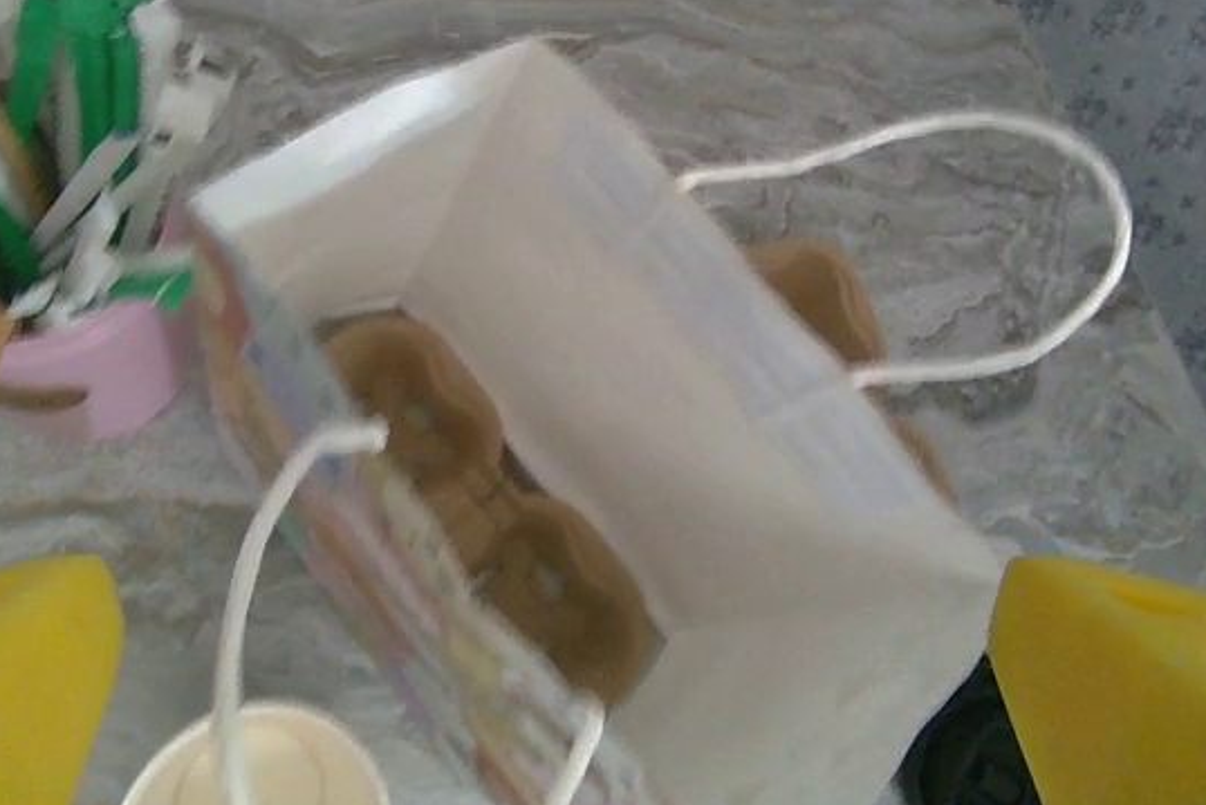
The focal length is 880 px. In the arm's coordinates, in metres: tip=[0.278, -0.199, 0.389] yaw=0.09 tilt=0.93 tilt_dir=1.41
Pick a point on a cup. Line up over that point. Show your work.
Cup: at (310, 765)
Spot straight below the gripper: (310, 675)
Gap right in the picture ≈ -0.005 m
Gap up in the picture ≈ -0.031 m
Picture right, in the arm's axes = (cos(yaw), sin(yaw)) = (cos(0.09), sin(0.09)) = (0.996, 0.090)
Picture up, in the arm's axes = (-sin(yaw), cos(yaw)) = (-0.090, 0.996)
Move = gap right × picture right + gap up × picture up = -0.005 × (0.996, 0.090) + (-0.031) × (-0.090, 0.996) = (-0.002, -0.031) m
New position = tip + move = (0.278, -0.199) + (-0.002, -0.031) = (0.276, -0.230) m
Distance to move = √((-0.002)² + (-0.031)²) = 0.031 m
Lined up before moving (within 0.02 m)? 0.031 ≥ 0.02, so no
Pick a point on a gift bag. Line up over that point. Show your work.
Gift bag: at (483, 200)
Spot straight below the gripper: (310, 675)
Gap right in the picture ≈ 0.033 m
Gap up in the picture ≈ 0.161 m
Picture right, in the arm's axes = (cos(yaw), sin(yaw)) = (cos(0.09), sin(0.09)) = (0.996, 0.090)
Picture up, in the arm's axes = (-sin(yaw), cos(yaw)) = (-0.090, 0.996)
Move = gap right × picture right + gap up × picture up = 0.033 × (0.996, 0.090) + 0.161 × (-0.090, 0.996) = (0.018, 0.163) m
New position = tip + move = (0.278, -0.199) + (0.018, 0.163) = (0.296, -0.036) m
Distance to move = √(0.018² + 0.163²) = 0.164 m
Lined up before moving (within 0.02 m)? 0.164 ≥ 0.02, so no
